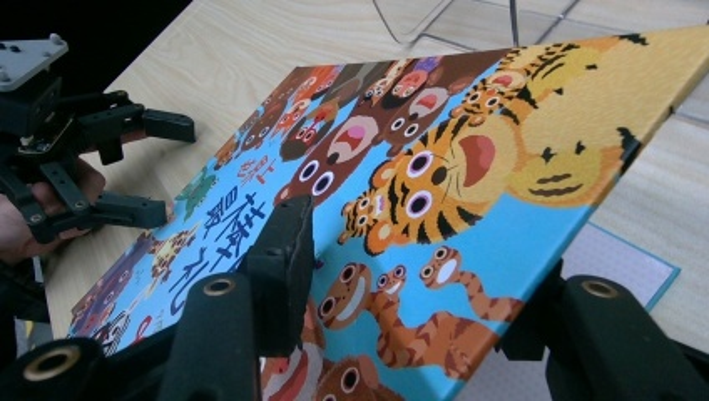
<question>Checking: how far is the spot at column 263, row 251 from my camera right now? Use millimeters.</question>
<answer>75 millimeters</answer>
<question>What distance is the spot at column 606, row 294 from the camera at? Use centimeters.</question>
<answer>6.6 centimeters</answer>
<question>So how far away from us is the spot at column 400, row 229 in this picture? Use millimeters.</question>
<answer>92 millimeters</answer>
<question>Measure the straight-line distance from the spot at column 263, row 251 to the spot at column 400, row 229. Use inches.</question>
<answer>1.4 inches</answer>
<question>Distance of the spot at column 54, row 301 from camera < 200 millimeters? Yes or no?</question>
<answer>no</answer>
